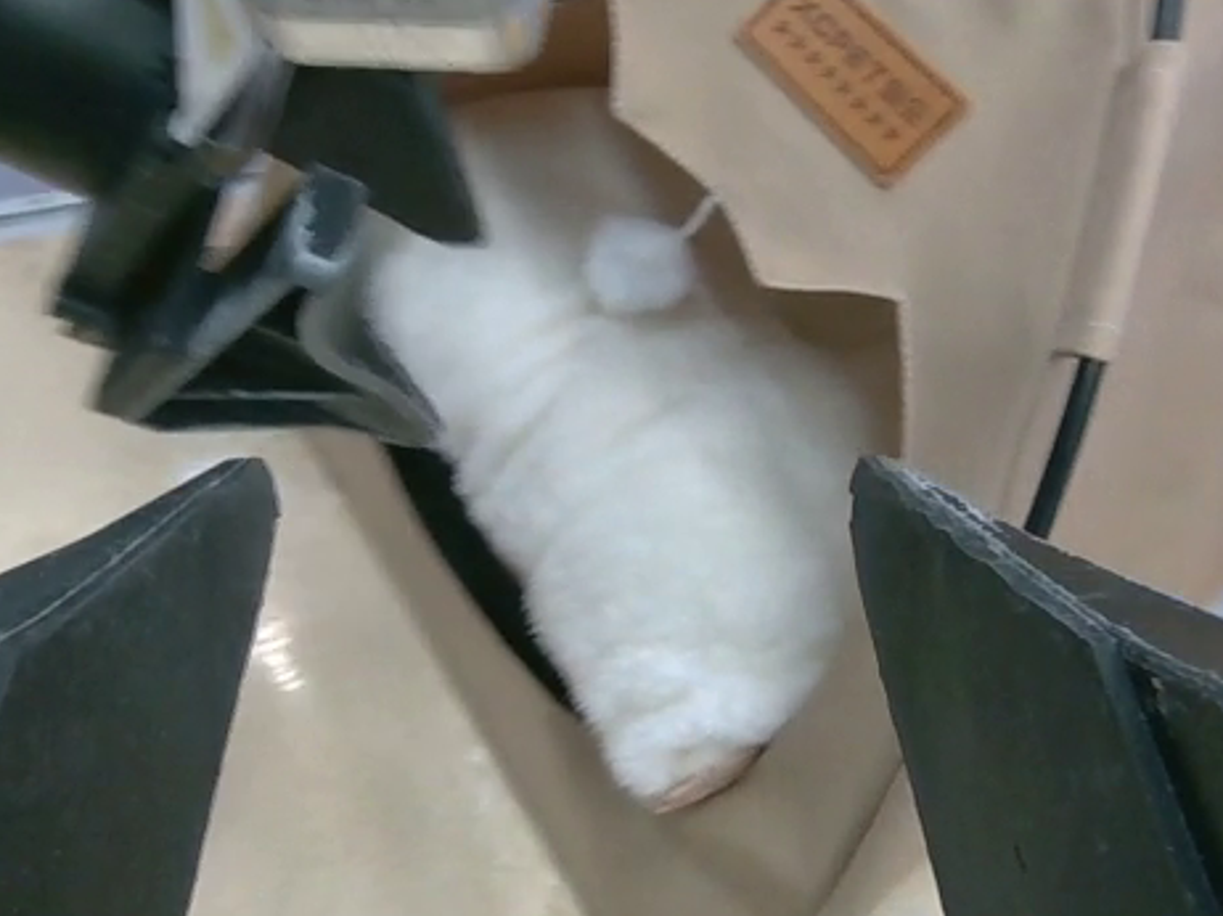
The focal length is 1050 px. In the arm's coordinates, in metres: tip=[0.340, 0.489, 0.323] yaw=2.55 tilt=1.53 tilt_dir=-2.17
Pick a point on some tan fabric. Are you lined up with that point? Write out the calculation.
Tan fabric: at (1057, 255)
Going straight down, the gripper lands at: (420, 892)
Offset right in the picture ~ 0.124 m
Offset up in the picture ~ 0.094 m
Picture right, in the arm's axes = (cos(yaw), sin(yaw)) = (cos(2.55), sin(2.55)) = (-0.830, 0.558)
Picture up, in the arm's axes = (-sin(yaw), cos(yaw)) = (-0.558, -0.830)
Move = offset right * picture right + offset up * picture up = 0.124 * (-0.830, 0.558) + 0.094 * (-0.558, -0.830) = (-0.155, -0.009) m
Goal = tip + move = (0.340, 0.489) + (-0.155, -0.009) = (0.185, 0.480) m
Distance to move = sqrt((-0.155)**2 + (-0.009)**2) = 0.155 m
Lined up (within 0.02 m)? 0.155 >= 0.02, so no
